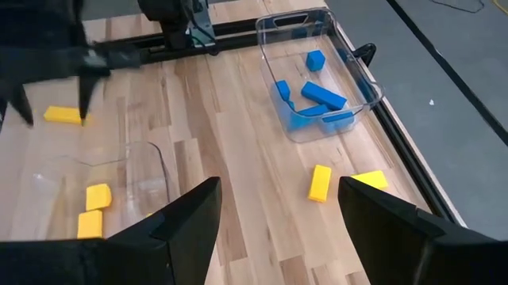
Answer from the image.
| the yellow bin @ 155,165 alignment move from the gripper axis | Left: 19.9 cm, then down: 14.5 cm. |
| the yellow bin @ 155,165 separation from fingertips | 40.6 cm. |
